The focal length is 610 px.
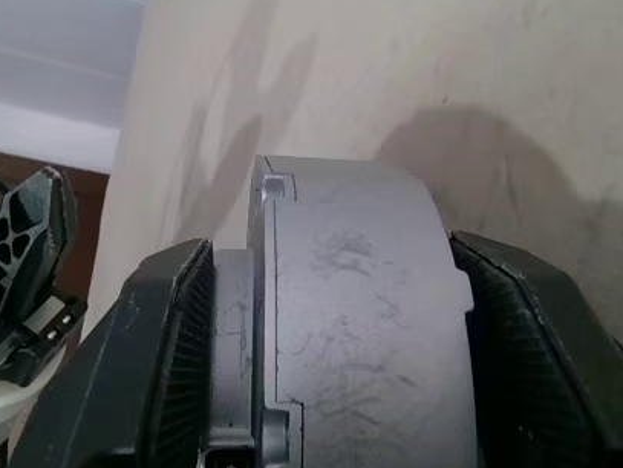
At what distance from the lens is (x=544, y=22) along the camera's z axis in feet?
0.342

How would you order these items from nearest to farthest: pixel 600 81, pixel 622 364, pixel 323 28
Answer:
pixel 622 364 → pixel 600 81 → pixel 323 28

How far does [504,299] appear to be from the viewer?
0.078 m

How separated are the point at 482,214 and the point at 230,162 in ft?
0.596

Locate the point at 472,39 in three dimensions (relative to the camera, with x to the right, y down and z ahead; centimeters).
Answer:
(3.2, -3.9, 12.1)

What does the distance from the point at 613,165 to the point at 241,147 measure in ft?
0.636

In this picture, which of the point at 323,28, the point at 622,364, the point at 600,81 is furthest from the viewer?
the point at 323,28

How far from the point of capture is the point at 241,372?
3.27 inches

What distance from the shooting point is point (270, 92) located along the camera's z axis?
0.241 m

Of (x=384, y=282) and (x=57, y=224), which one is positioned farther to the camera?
(x=57, y=224)

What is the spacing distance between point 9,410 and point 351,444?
0.874 feet

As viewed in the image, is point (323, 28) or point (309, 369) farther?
point (323, 28)

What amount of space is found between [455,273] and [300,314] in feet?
0.072

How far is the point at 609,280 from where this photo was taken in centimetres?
8.6

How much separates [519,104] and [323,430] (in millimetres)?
67

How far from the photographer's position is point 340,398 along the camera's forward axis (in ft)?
0.241

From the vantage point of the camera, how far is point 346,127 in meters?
0.170

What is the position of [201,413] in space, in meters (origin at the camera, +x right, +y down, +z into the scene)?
(-0.014, 0.023, 0.077)

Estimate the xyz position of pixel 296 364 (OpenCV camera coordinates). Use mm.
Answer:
(-2, 16, 74)

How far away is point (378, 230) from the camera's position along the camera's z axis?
8.7 centimetres

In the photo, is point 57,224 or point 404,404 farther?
point 57,224

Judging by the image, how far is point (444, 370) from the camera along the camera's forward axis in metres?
0.076
